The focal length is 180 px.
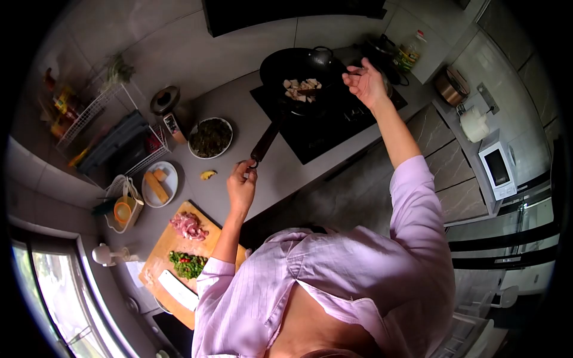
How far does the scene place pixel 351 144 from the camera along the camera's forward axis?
70.0 cm

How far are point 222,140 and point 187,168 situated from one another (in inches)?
6.69

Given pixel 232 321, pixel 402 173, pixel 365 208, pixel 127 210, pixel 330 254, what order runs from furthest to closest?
pixel 365 208 → pixel 127 210 → pixel 402 173 → pixel 330 254 → pixel 232 321

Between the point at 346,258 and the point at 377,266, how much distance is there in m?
0.05

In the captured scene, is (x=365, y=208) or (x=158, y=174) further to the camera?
(x=365, y=208)

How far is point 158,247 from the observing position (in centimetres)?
49.5

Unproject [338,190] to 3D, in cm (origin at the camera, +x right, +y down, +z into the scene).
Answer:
(41.7, 7.0, 140.5)

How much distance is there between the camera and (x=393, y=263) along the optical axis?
19.7cm

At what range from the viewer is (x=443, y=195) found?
111.9 cm

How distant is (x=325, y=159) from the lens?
0.66 meters

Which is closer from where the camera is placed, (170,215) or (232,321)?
(232,321)

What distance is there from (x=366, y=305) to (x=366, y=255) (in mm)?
100

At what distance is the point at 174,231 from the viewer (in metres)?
0.53

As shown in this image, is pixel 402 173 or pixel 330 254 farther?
pixel 402 173

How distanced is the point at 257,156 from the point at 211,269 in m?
0.29

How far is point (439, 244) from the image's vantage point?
0.18 metres

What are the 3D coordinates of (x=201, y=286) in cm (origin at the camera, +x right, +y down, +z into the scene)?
(-18.8, 23.4, 33.1)

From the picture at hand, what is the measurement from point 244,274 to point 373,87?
1.444 feet

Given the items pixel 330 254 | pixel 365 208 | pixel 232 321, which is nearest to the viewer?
pixel 232 321

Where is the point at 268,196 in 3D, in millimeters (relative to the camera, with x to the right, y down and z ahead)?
(-54, 49, 596)

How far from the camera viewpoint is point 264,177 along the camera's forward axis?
612 millimetres

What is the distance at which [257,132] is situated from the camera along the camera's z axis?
0.66 metres

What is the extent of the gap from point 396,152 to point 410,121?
1123 mm
